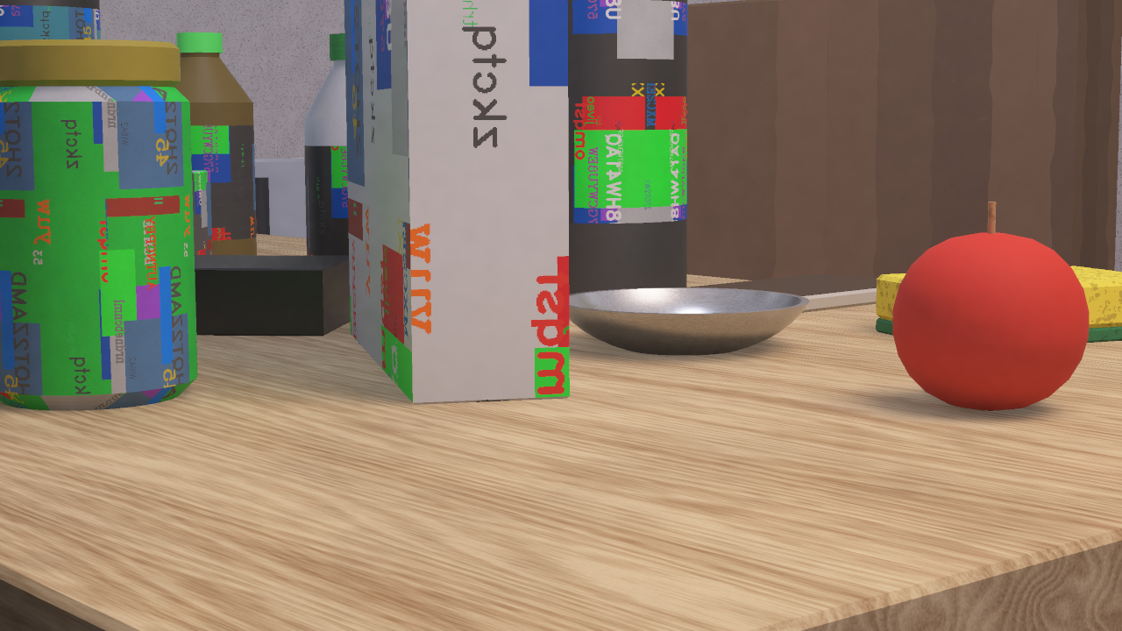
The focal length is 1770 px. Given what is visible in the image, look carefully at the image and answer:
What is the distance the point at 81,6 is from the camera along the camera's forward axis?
87.0 centimetres

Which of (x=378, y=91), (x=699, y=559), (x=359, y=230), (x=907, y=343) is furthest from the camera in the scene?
(x=359, y=230)

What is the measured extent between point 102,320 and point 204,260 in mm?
244

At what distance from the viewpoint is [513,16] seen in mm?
587

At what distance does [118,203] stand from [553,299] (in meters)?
0.147

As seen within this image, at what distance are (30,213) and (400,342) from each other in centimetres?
13.2

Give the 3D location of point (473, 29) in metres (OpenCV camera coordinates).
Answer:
(-0.029, -0.095, 0.585)

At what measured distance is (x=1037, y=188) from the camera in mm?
2178

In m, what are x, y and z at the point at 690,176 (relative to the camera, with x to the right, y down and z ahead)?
(0.193, -0.208, 2.643)

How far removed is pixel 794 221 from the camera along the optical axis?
2490 mm

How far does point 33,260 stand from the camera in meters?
0.576

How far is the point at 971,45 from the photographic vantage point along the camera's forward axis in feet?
7.338

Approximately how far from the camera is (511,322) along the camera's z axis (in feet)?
1.964

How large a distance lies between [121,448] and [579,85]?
1.469 feet

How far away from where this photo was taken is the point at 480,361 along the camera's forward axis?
0.598 m

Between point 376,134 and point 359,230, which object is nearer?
point 376,134

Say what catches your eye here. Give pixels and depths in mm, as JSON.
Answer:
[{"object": "bowl", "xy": [684, 327], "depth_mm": 686}]

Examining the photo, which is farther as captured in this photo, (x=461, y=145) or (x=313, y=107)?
(x=313, y=107)
